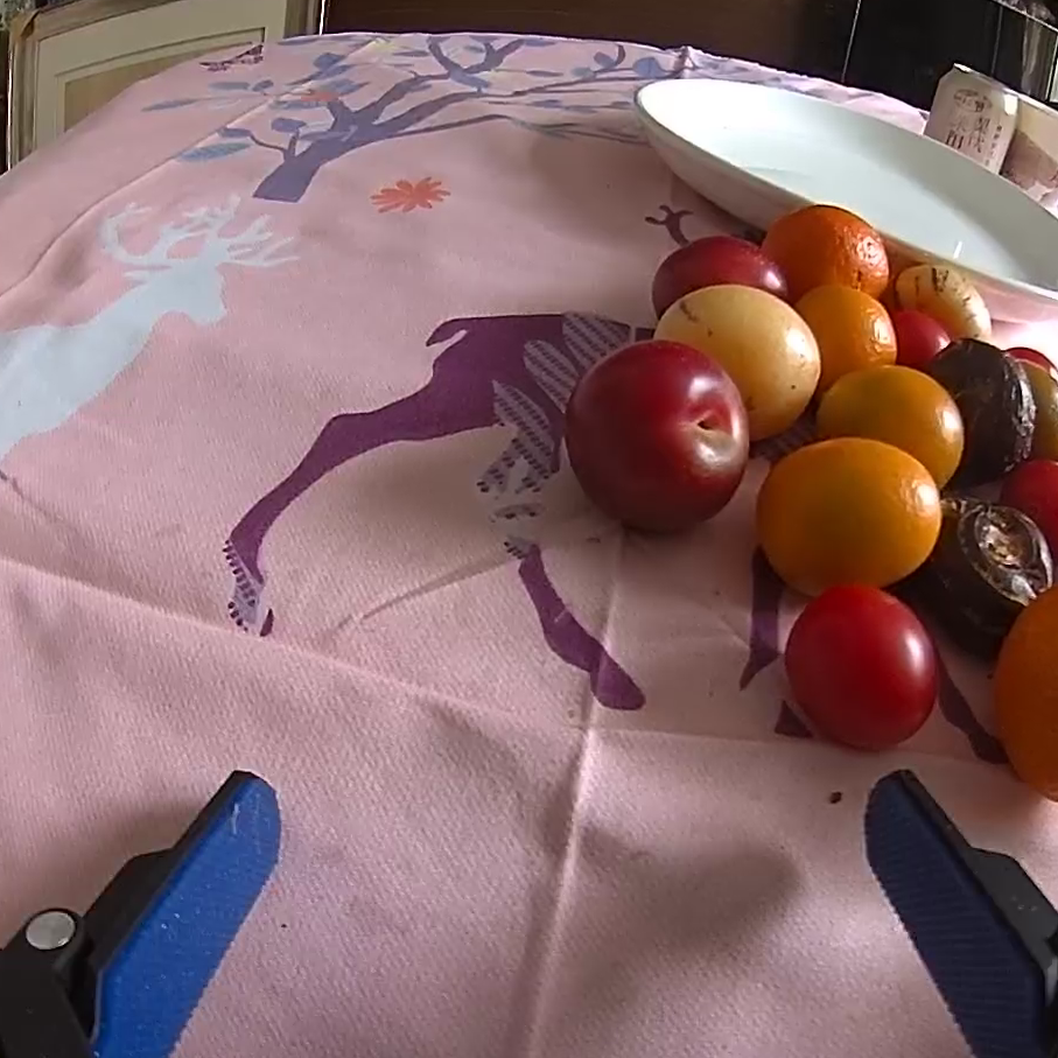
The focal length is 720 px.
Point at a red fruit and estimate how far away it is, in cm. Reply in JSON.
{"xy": [654, 431], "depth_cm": 14.0}
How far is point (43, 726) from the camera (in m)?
0.114
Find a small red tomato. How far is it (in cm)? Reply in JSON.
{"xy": [862, 661], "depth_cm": 12.2}
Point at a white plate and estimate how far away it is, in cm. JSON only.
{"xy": [765, 152], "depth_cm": 34.1}
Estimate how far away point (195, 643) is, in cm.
13.2
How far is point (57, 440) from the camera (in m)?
0.161
